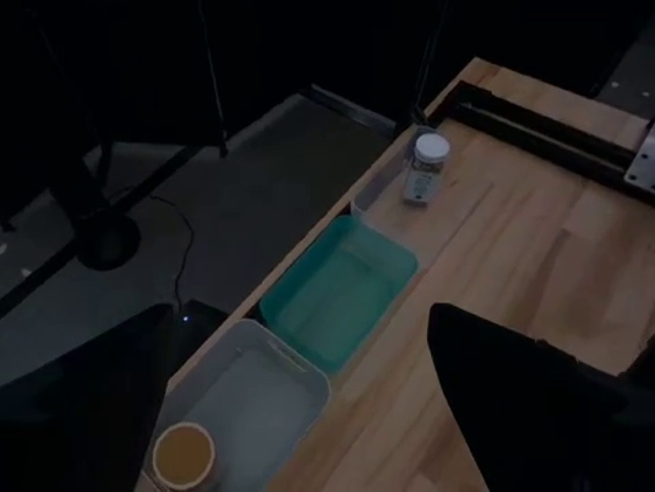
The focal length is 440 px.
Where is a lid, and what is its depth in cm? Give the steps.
Position in the image: (433, 145)
Edges: (415, 148), (449, 148)
Apparent span = 449 - 415 = 34 px
Real span ≈ 4.6 cm
Distance from the camera = focal length · real span / apparent span = 440 · 4.6 / 34 = 59.5 cm
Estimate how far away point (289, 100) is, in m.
2.140
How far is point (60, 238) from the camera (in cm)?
176.6
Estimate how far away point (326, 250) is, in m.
0.627
